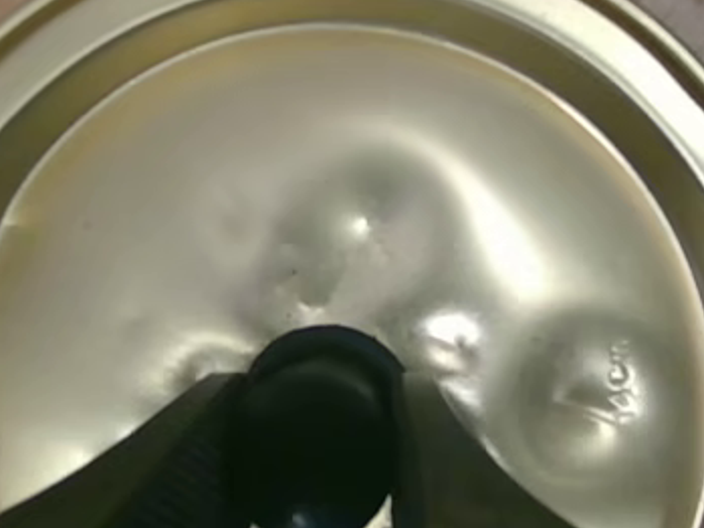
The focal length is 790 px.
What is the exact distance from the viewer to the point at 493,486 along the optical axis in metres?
0.086

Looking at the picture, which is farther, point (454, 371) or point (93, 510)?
point (454, 371)

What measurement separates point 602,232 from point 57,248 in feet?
0.333

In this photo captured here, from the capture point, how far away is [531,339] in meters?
0.146

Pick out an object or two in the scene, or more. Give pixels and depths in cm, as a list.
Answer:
- lid [410,192]: 14.5 cm
- black knob [315,383]: 11.8 cm

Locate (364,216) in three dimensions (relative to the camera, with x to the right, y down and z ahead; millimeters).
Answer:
(2, -9, 146)

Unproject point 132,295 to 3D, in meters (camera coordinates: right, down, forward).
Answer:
(-0.041, 0.006, 0.150)

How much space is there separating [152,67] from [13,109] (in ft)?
0.083

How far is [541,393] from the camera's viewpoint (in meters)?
0.146

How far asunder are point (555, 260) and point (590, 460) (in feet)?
0.122

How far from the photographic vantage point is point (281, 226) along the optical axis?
147 millimetres

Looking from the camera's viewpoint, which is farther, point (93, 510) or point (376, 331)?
point (376, 331)

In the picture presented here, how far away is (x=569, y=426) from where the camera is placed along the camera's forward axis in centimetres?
14.6

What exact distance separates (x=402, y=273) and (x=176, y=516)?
64 mm

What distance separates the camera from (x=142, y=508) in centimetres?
8.6

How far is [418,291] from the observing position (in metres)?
0.146

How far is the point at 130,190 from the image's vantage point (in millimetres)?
148
